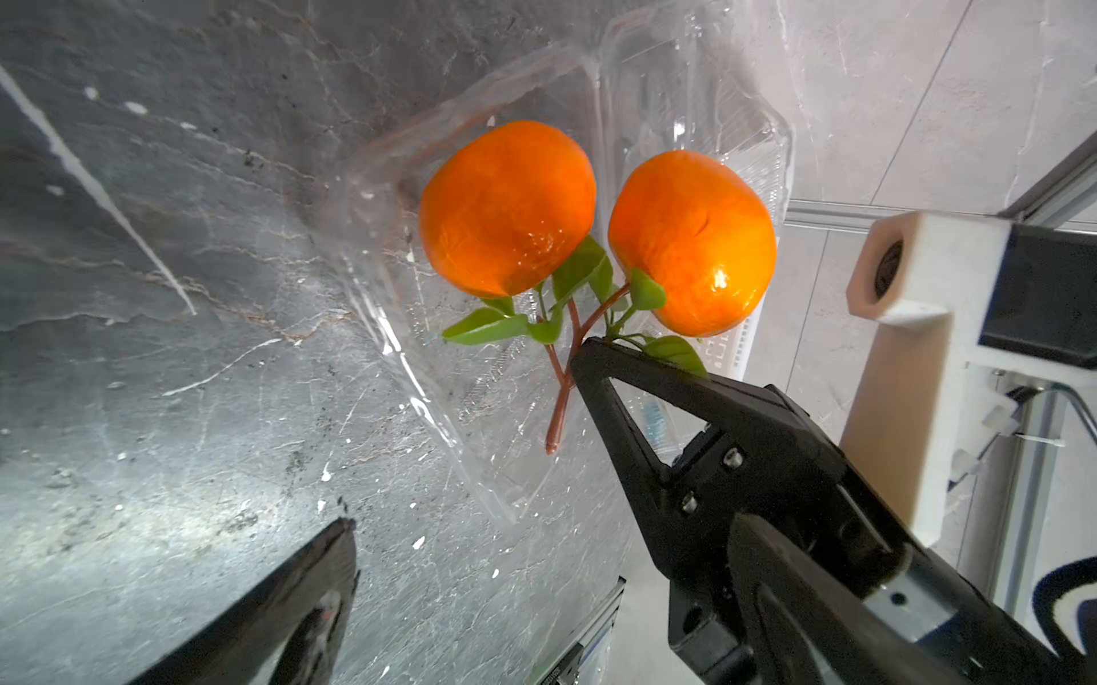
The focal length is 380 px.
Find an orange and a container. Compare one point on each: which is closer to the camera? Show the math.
Orange: at (691, 226), depth ≈ 12.5 cm
Container: at (489, 401), depth ≈ 24.5 cm
Depths: 12.5 < 24.5
Closer: orange
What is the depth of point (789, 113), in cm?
53.0
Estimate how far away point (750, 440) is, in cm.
11.9
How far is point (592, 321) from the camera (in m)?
0.147
